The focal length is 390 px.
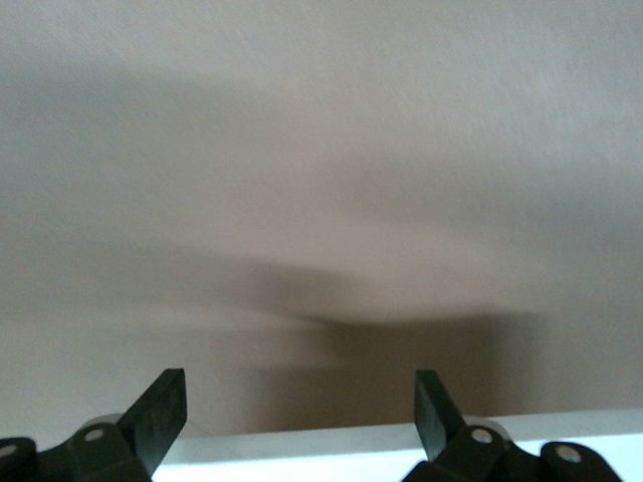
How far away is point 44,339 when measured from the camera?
227 mm

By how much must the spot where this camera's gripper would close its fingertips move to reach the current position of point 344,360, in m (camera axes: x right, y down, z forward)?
(0.022, 0.006, 0.065)

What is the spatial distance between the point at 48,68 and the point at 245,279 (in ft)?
0.438

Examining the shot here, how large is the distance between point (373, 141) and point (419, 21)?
5.3 centimetres

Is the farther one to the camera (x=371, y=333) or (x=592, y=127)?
(x=371, y=333)

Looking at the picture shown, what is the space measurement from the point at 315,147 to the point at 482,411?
0.190 meters

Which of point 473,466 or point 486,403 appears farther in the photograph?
point 486,403

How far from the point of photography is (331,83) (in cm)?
17.5

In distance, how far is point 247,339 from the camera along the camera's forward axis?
0.225m

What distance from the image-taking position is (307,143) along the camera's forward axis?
0.185m

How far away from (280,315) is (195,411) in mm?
90

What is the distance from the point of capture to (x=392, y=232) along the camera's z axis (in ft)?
0.656

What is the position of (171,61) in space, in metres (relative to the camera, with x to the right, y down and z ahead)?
(-0.069, -0.082, 0.173)

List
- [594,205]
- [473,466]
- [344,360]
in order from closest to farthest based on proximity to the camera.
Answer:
[473,466] < [594,205] < [344,360]

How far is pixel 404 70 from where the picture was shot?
173 mm

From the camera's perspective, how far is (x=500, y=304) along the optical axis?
0.214 m

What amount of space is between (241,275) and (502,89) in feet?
0.513

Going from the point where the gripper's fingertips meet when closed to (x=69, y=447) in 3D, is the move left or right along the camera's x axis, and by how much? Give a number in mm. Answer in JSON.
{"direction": "left", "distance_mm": 57}

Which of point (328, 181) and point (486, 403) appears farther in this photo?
point (486, 403)

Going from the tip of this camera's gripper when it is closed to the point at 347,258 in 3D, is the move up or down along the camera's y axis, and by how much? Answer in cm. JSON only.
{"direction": "up", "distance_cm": 5.5}

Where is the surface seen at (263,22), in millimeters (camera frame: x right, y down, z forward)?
(-26, -96, 167)

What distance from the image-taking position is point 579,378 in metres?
0.230

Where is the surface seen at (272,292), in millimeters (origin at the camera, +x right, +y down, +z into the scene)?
(-28, 26, 214)

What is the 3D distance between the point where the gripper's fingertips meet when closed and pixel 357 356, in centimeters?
7.0

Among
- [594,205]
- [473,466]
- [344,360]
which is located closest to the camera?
[473,466]

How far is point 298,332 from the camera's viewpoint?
222mm

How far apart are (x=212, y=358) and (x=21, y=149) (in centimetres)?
14.6
